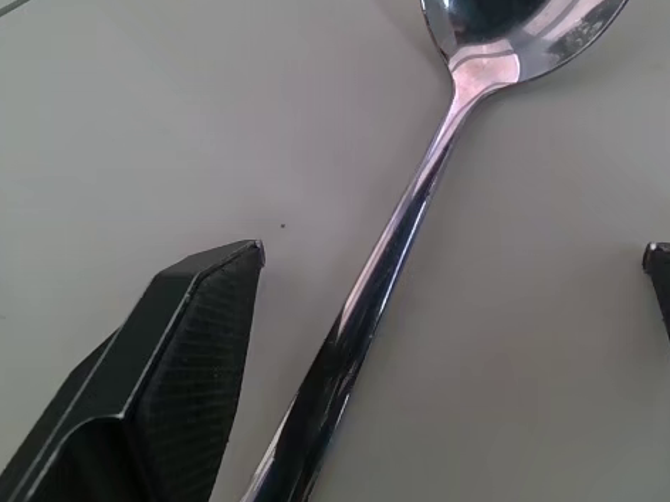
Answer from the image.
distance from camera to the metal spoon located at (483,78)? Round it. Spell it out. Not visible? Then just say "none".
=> Eleven centimetres
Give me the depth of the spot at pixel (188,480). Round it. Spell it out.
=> Seven centimetres
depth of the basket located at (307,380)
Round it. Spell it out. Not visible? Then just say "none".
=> none
